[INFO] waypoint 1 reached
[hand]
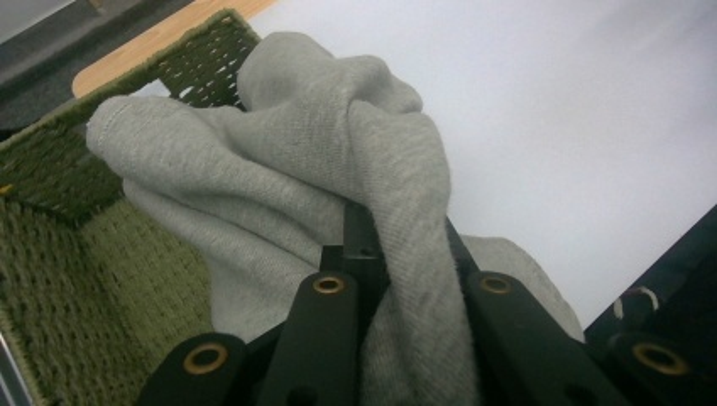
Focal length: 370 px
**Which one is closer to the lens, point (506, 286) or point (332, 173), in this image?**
point (506, 286)

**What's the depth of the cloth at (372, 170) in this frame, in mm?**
85mm

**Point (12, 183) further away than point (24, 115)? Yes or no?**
no

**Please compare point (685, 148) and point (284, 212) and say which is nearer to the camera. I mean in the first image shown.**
point (284, 212)

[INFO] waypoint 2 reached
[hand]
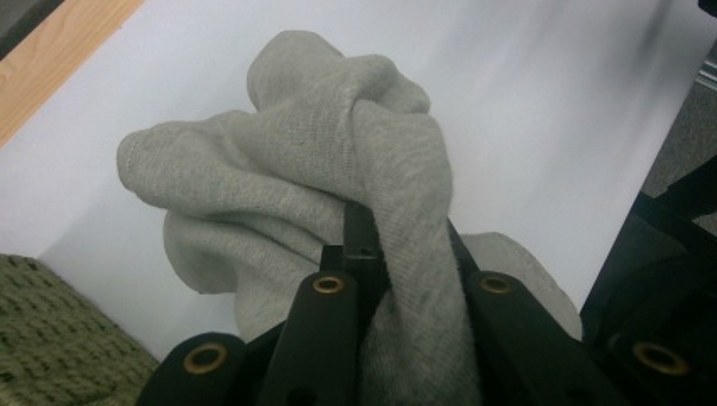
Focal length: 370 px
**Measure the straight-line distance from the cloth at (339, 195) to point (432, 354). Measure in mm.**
56mm

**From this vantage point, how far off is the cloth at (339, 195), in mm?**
112mm

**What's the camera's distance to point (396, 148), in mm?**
87mm

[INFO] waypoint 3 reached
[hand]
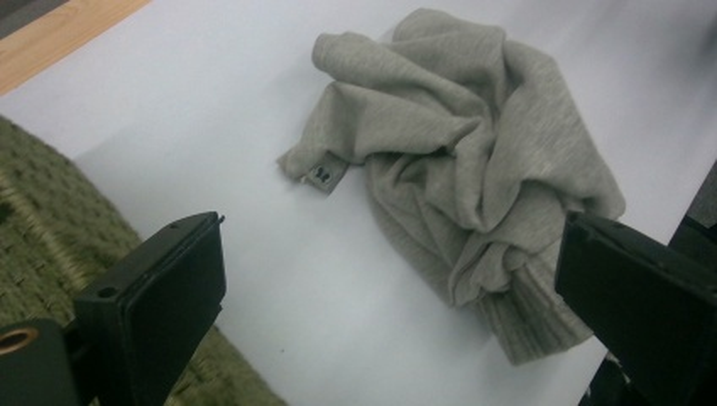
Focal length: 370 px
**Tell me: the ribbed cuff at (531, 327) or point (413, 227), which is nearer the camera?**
the ribbed cuff at (531, 327)

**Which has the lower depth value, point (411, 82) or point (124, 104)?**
point (411, 82)

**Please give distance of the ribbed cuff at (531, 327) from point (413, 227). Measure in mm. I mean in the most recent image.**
92mm

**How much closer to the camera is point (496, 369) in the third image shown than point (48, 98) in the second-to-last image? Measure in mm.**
107mm

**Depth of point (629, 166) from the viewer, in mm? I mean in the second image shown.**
327mm

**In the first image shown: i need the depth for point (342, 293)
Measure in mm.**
72mm

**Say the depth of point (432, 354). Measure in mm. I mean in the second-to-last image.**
69mm

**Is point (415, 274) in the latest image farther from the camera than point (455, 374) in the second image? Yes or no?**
yes

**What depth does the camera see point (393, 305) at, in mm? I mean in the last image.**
257mm

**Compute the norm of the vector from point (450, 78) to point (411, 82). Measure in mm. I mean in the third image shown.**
24mm

